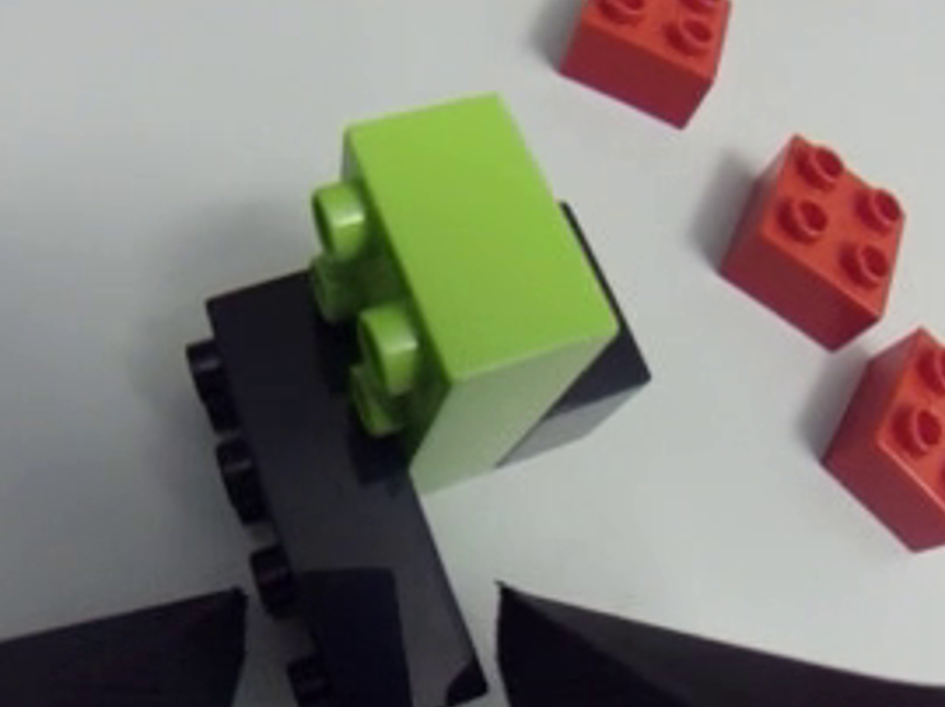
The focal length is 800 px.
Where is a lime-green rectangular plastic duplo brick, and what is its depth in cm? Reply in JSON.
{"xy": [449, 267], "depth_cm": 7.8}
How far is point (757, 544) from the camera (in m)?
0.137
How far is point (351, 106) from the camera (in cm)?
15.9
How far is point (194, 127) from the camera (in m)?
0.155
